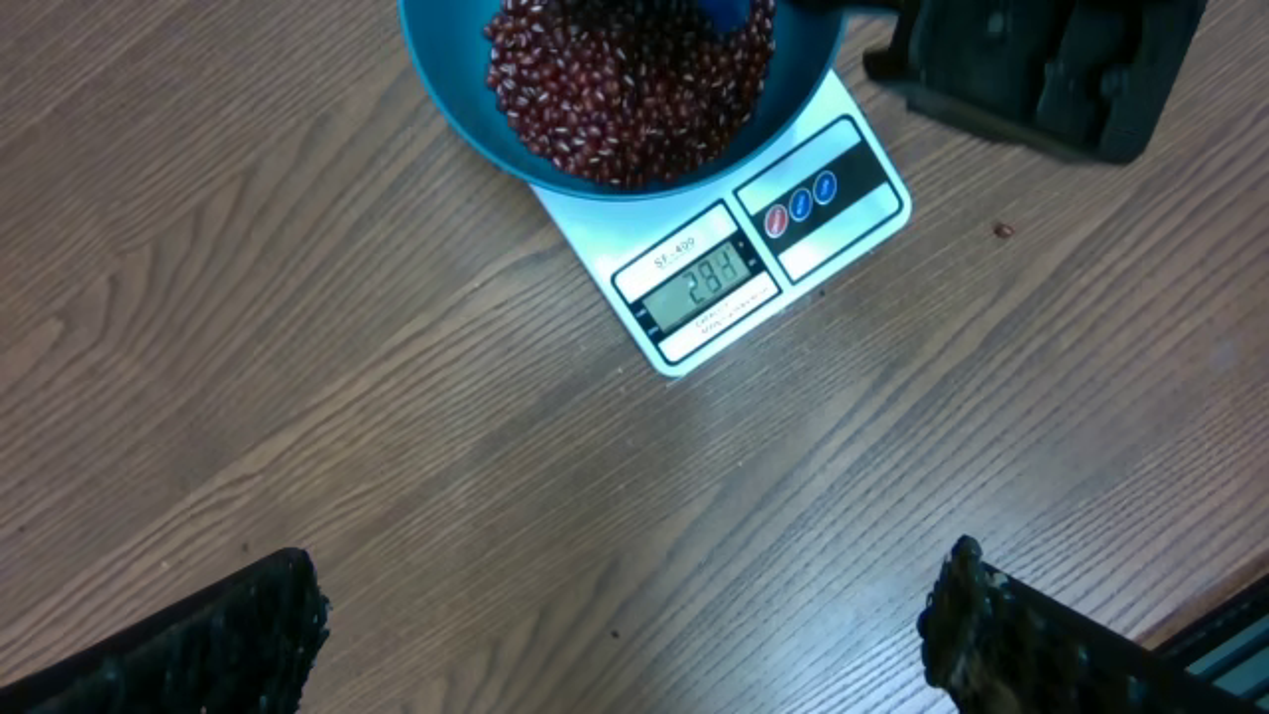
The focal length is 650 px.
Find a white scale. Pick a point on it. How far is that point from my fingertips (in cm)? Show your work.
Where the fingertips would meet: at (630, 586), depth ≈ 9.5 cm
White scale: at (702, 256), depth ≈ 32.0 cm
Ahead = object depth − fingertip depth = 32.0 − 9.5 = 22.5 cm
Right of the fingertips ≈ 3.4 cm
Down from the fingertips ≈ -8.4 cm
Straight-line distance = √(ahead² + right² + down²) = √(22.5² + 3.4² + (-8.4)²) = 24.3 cm
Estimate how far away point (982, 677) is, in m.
0.086
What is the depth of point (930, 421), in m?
0.338
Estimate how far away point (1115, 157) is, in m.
0.129
